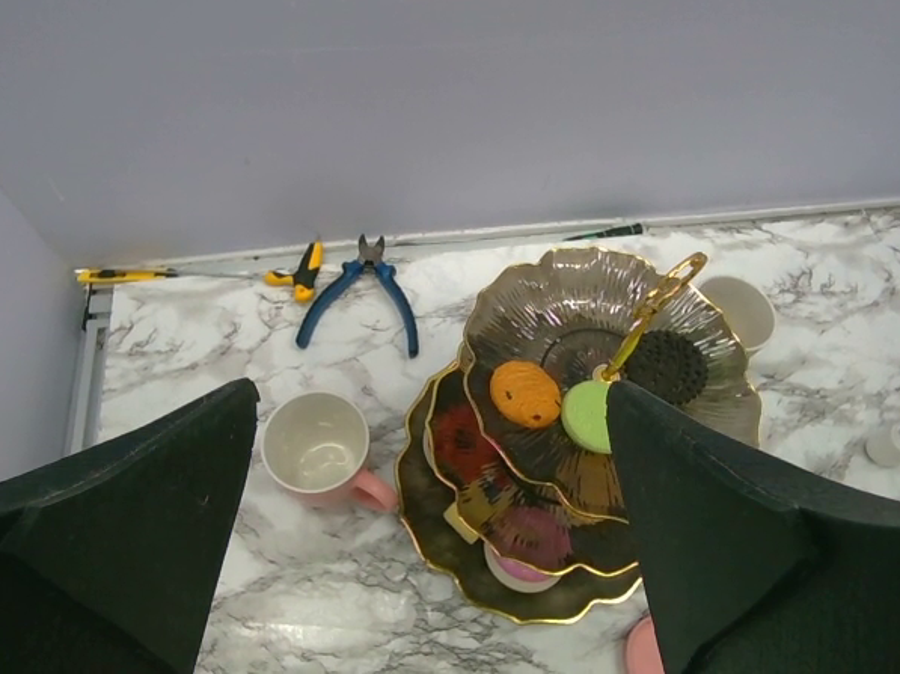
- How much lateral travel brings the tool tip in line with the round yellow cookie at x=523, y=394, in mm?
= right 43
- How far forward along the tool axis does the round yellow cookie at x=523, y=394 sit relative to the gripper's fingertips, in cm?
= 9.6
